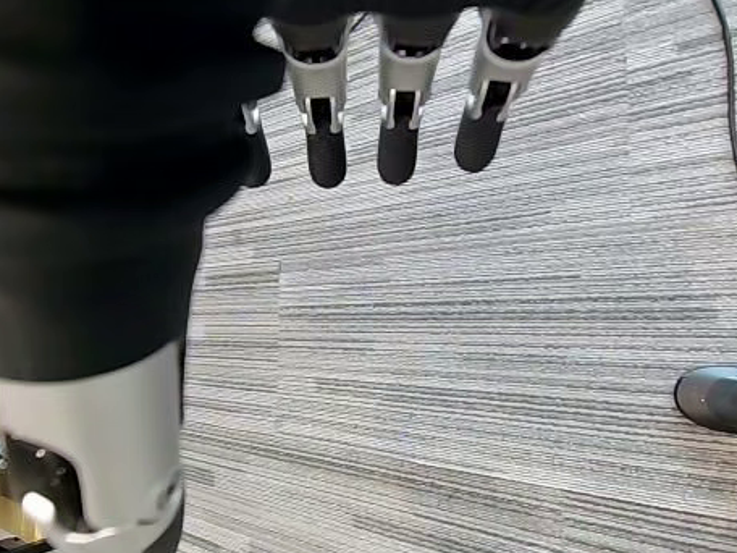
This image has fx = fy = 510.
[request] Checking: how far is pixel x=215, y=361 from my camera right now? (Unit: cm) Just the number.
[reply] 88.7
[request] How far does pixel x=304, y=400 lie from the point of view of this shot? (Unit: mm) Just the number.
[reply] 779
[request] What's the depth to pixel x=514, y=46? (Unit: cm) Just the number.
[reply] 12.1
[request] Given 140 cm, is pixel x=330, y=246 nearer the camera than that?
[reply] yes
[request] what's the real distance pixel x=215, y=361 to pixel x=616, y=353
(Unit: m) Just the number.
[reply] 0.623
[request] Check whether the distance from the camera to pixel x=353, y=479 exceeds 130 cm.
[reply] no
